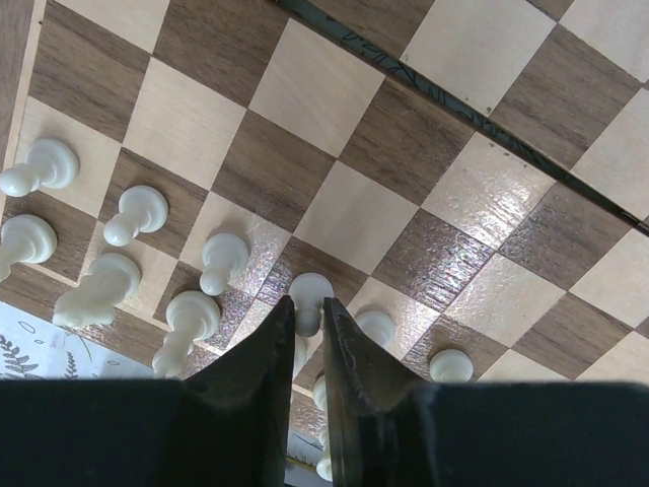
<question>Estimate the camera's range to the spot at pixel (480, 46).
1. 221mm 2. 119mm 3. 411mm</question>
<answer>2</answer>
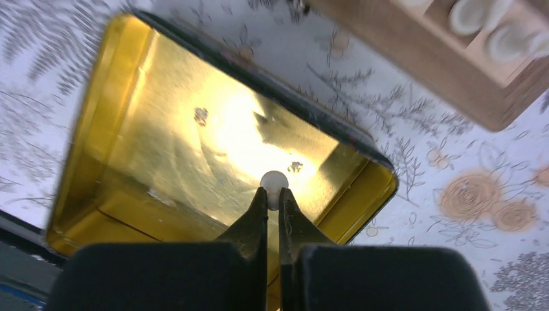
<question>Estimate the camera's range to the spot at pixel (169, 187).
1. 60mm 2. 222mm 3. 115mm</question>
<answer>2</answer>
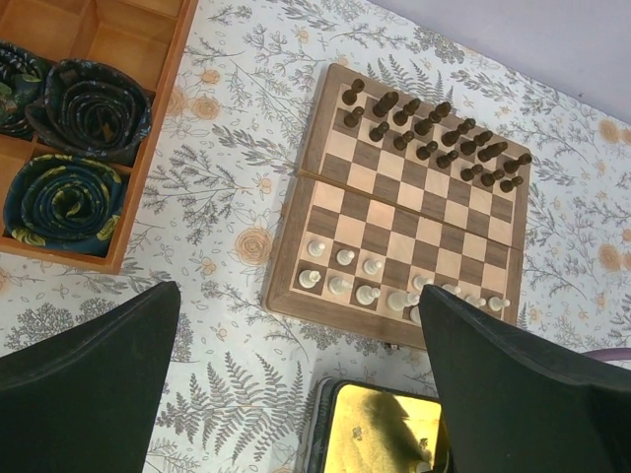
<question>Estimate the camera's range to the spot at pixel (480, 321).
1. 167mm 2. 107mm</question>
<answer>2</answer>
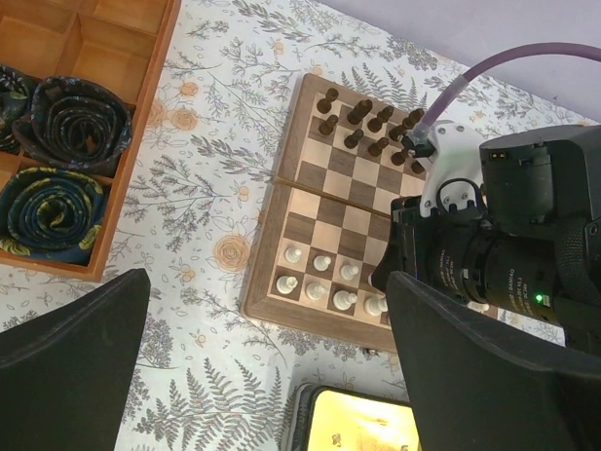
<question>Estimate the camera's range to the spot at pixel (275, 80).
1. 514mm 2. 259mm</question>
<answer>1</answer>
